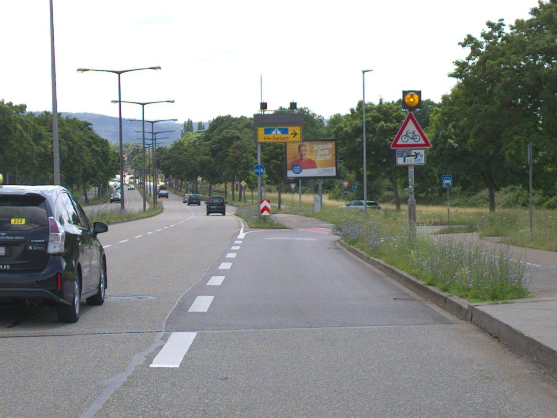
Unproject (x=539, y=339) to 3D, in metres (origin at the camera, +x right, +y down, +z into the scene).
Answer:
(2.40, 1.19, 13.74)

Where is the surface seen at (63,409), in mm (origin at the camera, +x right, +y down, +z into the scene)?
(-1464, 1357, 10058)

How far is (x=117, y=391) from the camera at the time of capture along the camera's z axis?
36.1ft

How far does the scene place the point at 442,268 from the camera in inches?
882

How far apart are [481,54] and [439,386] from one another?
67172 millimetres

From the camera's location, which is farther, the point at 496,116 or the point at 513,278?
the point at 496,116

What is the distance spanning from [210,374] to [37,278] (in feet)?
12.6

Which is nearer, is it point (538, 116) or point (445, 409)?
point (445, 409)

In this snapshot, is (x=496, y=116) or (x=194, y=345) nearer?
(x=194, y=345)

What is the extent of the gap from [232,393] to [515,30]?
7062cm

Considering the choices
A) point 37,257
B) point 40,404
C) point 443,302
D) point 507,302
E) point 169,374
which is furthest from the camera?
point 443,302

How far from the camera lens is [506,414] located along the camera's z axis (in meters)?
10.2

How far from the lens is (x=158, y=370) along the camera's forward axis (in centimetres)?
1232

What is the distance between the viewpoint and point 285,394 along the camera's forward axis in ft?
36.3

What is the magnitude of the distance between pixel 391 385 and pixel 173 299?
921cm

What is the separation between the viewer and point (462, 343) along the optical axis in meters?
14.8

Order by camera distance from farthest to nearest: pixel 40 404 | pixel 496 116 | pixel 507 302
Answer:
pixel 496 116 > pixel 507 302 > pixel 40 404

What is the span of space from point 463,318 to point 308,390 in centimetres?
716

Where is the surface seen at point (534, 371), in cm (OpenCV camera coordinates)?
(218, 137, 1270)

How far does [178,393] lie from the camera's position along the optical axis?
35.8ft

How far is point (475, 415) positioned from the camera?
33.1 feet

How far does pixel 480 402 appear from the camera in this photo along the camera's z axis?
10781 millimetres

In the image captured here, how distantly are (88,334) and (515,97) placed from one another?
6185 cm
